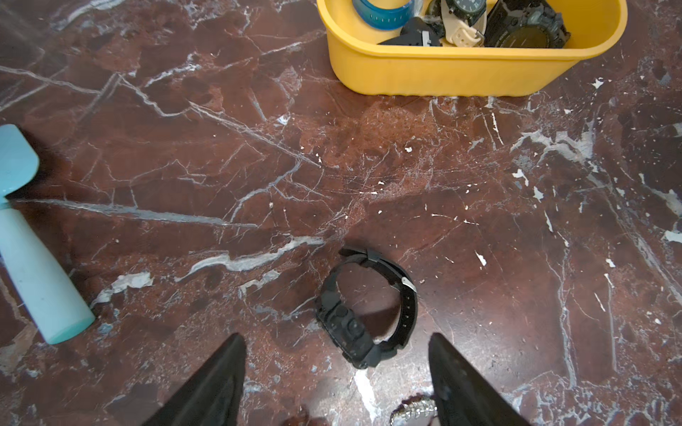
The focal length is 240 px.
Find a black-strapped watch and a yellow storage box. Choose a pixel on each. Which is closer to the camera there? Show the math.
Black-strapped watch: pixel (363, 352), depth ≈ 15.3 cm
Yellow storage box: pixel (377, 70), depth ≈ 19.6 cm
Compare the depths: 15.3 < 19.6
Closer to the camera: black-strapped watch
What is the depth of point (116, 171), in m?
0.215
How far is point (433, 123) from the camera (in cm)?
23.6
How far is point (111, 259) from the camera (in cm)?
20.0
